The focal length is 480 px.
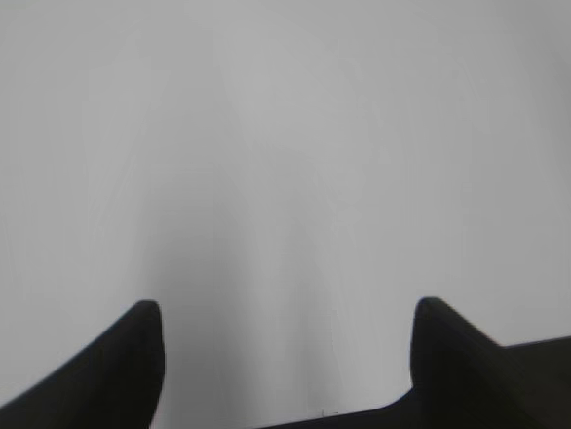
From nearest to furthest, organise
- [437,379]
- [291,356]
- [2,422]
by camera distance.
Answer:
[2,422] < [437,379] < [291,356]

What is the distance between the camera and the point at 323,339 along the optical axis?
302 millimetres

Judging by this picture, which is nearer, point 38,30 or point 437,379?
point 437,379

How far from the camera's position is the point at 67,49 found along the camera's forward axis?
1.255 ft

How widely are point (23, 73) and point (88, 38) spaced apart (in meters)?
0.06

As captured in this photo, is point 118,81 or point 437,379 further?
point 118,81

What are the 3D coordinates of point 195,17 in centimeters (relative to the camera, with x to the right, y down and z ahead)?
(-7.4, -16.3, 39.0)

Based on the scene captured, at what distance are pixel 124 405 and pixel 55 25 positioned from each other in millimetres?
387

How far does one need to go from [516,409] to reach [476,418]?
0.01 m

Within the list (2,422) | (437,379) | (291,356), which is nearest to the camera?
(2,422)

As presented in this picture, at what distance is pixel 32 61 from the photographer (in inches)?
14.92

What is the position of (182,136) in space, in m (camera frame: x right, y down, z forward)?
(-0.076, -0.058, 0.350)

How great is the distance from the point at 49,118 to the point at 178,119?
9.9 cm

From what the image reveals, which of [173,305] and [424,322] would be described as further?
[173,305]

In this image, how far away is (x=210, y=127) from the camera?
1.156ft

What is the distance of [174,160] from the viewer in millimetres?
344

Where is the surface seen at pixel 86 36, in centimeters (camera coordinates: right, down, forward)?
(-16.3, -14.5, 38.6)

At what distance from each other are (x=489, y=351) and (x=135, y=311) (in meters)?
0.07

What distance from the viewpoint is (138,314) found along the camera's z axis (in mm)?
109

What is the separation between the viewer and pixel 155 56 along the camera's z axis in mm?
377

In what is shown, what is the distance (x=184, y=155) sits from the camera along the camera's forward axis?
0.34 m

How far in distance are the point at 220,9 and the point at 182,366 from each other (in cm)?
27.9

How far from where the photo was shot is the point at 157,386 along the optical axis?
11.6 centimetres
